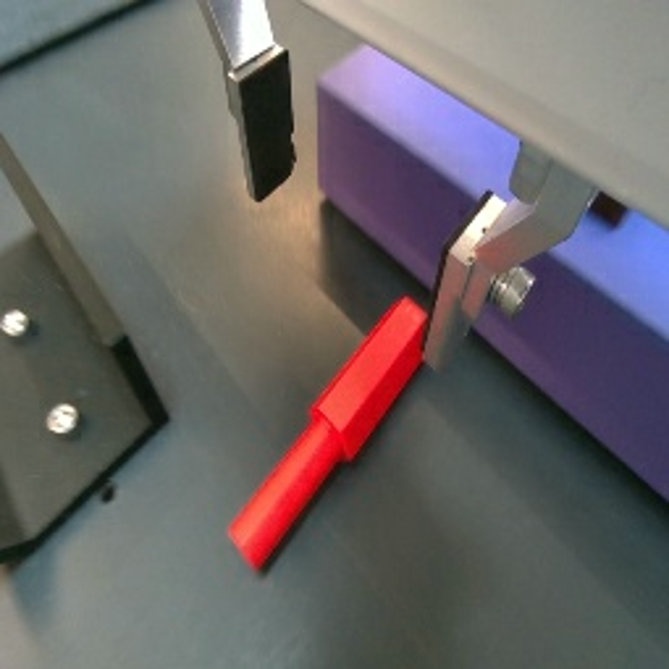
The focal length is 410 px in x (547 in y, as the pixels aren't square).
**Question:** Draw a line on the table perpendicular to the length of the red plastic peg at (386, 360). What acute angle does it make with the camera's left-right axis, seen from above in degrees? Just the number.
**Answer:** 41

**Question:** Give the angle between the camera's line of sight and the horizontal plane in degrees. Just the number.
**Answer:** 55

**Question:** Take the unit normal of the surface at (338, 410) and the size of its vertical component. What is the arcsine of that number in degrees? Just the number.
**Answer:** 88

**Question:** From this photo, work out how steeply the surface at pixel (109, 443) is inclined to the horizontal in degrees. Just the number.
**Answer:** 1

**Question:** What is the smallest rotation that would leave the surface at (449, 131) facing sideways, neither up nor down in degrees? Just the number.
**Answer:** 90

